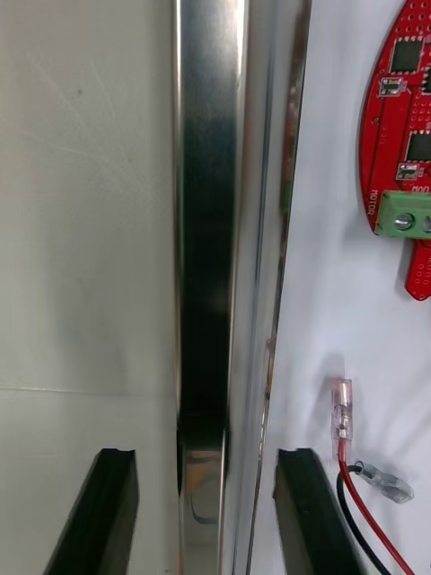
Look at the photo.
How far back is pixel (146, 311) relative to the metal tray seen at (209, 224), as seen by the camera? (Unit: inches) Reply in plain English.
I'd say 1.8 inches.
